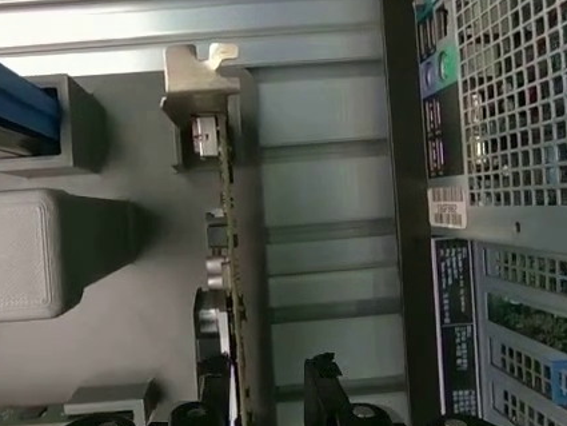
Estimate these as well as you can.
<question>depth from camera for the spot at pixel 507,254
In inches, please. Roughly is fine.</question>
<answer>9 in</answer>
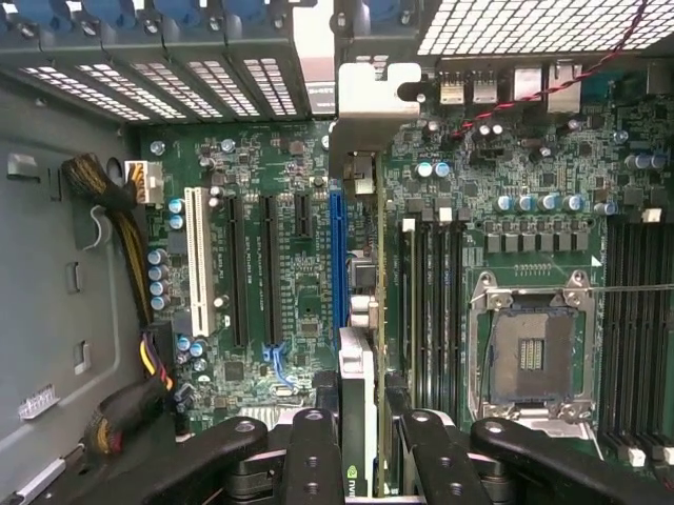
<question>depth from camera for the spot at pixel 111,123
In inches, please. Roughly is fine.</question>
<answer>9 in</answer>
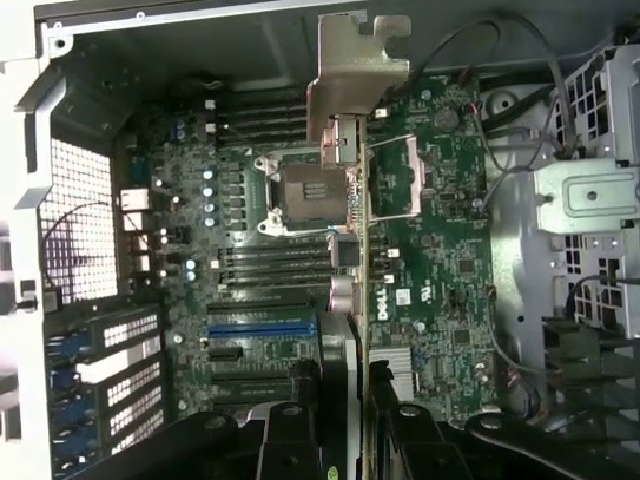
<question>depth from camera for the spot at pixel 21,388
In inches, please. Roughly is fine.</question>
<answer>10 in</answer>
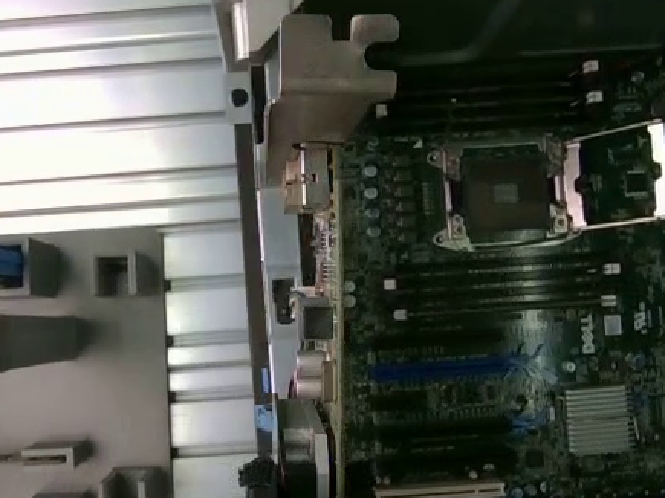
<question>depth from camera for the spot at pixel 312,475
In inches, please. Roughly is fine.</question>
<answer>5 in</answer>
